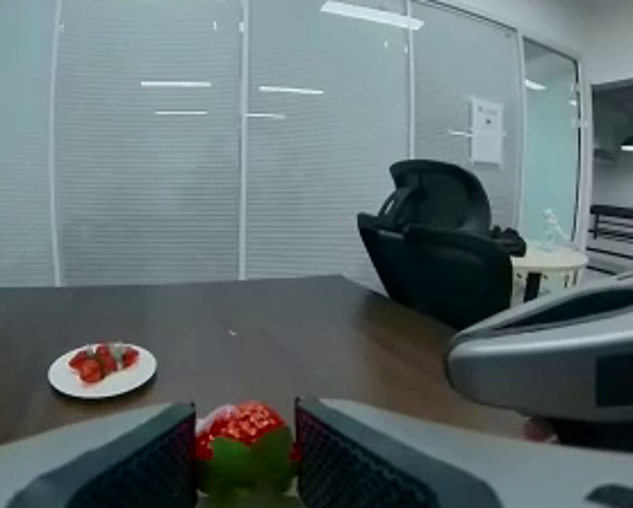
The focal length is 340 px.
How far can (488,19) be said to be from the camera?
223.7 centimetres

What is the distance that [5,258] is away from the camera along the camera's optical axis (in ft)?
4.796

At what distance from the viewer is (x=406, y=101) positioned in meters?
2.097

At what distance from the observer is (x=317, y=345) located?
0.620 m

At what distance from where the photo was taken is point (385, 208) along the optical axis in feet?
2.829

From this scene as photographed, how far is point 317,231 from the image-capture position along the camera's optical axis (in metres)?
2.047

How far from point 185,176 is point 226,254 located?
0.496 metres

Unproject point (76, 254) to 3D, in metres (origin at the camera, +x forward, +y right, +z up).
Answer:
(1.607, -1.322, -0.021)

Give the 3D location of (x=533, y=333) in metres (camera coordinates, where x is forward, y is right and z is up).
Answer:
(0.125, 0.083, -0.030)

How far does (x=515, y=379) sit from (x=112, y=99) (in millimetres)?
2017

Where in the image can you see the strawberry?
(244, 452)

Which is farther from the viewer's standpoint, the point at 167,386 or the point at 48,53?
the point at 48,53

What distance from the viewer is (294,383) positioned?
48.6cm

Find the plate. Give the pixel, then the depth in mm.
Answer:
(103, 388), 378 mm

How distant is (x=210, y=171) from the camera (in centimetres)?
177.6

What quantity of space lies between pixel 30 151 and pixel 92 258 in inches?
28.09

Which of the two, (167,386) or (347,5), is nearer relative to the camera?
(167,386)

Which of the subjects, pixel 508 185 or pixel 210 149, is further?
pixel 508 185

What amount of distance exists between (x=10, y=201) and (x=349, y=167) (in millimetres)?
2009
